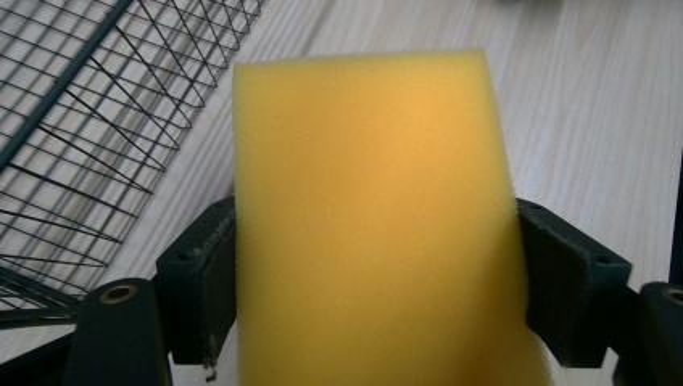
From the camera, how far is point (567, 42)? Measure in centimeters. roughly 21 cm
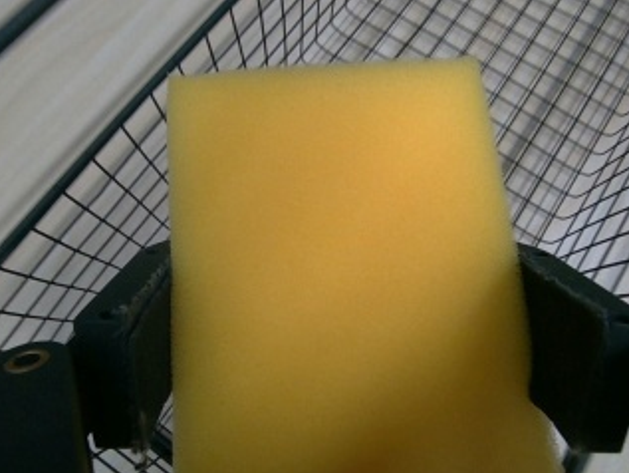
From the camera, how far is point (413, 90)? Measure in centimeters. roughly 9 cm
